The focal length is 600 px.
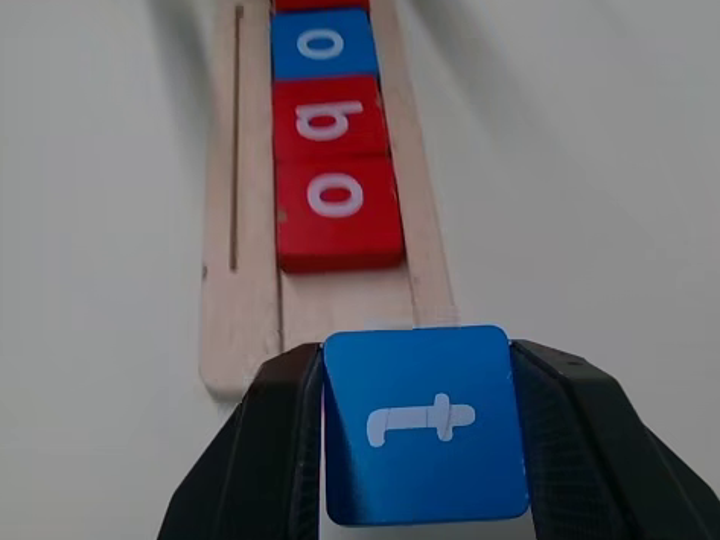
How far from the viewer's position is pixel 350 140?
0.163 m

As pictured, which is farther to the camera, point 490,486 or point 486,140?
point 486,140

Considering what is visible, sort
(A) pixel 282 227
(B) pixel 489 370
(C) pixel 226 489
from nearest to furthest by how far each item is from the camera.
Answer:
1. (C) pixel 226 489
2. (B) pixel 489 370
3. (A) pixel 282 227

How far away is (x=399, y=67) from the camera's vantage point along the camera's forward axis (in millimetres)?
189

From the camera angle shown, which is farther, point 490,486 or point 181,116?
point 181,116

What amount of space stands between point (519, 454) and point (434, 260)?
0.236ft

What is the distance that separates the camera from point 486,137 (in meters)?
0.182

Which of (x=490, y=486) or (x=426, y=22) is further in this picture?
(x=426, y=22)

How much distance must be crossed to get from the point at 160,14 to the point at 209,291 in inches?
4.14

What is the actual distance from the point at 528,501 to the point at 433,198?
0.095m

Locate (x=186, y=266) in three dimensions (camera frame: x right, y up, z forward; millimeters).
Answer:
(-45, 1, 157)

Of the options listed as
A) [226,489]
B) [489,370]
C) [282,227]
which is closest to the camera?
[226,489]

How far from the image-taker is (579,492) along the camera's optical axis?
0.068 meters

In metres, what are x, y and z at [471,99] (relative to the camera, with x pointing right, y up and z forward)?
(0.034, 0.052, 0.188)

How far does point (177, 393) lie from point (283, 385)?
2.73 inches

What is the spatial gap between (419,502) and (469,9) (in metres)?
0.174

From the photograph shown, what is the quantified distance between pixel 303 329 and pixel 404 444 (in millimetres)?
59

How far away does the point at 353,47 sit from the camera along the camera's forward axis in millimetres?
181

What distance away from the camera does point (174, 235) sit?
0.161 m

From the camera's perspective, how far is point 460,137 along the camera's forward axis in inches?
7.09

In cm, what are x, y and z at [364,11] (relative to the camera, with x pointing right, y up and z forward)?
(0.1, 8.0, 19.1)

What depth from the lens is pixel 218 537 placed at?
59mm

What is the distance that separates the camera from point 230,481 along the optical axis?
6.4 cm
